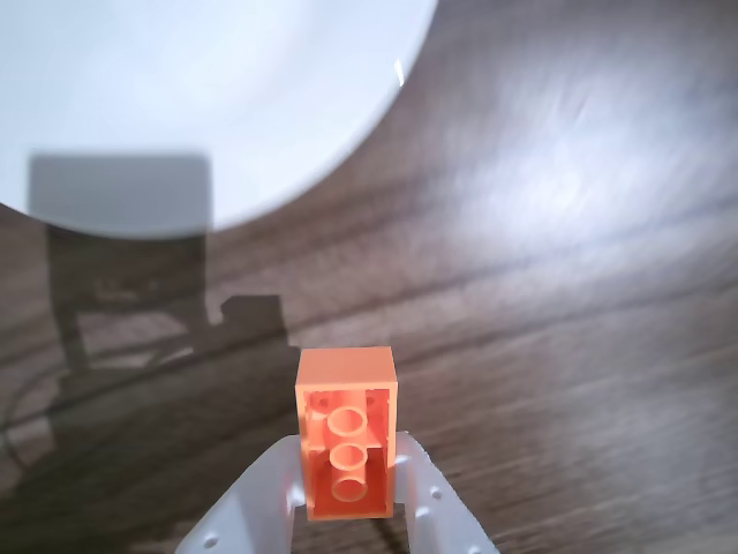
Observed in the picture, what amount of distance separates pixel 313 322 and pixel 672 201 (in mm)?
124

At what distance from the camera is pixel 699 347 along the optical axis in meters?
0.135

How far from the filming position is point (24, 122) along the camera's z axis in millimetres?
126

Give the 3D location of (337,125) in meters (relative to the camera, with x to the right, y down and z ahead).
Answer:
(0.000, -0.050, 0.113)

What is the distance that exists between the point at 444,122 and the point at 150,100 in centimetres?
9.4

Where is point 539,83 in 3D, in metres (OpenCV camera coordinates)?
(0.063, -0.068, 0.125)

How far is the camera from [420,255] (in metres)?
0.135

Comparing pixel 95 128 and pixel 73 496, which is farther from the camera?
pixel 73 496

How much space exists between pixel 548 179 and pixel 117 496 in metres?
0.193

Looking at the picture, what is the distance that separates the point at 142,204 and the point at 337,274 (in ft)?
0.211

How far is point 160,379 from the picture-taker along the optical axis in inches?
5.83

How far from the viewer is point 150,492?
155 millimetres

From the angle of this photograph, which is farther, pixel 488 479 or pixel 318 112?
pixel 488 479

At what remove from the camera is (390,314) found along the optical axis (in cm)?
13.9

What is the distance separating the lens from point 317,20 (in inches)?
4.68

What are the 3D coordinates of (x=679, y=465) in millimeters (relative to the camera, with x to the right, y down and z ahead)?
(122, 58, 140)

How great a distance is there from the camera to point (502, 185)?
0.130m

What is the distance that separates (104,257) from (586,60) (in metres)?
0.171

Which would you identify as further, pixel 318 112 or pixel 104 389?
pixel 104 389

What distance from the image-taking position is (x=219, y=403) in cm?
14.8

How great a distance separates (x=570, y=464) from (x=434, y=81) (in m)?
0.139
